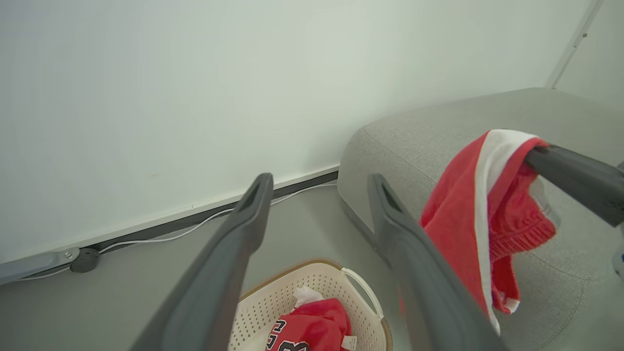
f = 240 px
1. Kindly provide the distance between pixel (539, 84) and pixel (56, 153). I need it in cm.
204.7
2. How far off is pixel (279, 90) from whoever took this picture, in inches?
22.8
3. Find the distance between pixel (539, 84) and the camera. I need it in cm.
131.1
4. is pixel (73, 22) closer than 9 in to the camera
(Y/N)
N.
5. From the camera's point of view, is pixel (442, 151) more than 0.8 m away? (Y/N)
N.
